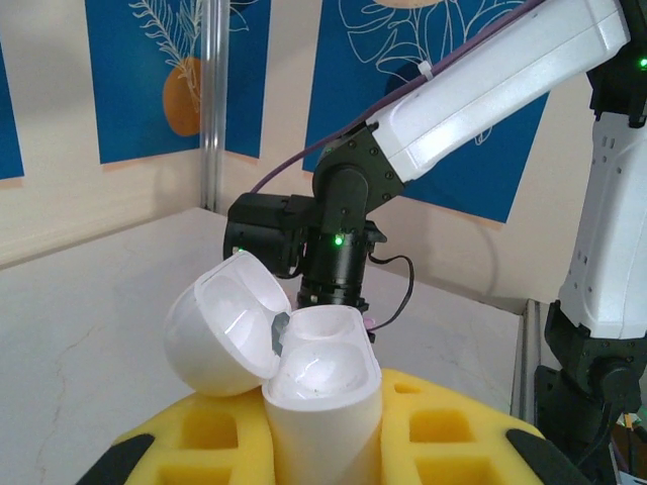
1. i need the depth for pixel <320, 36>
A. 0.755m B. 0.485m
A
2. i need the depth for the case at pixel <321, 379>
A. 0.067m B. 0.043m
A
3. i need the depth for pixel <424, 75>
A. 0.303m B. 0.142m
A
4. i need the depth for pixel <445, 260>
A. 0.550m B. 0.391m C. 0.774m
C
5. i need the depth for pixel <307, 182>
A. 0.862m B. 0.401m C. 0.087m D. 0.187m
A
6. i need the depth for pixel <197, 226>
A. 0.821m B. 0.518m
A
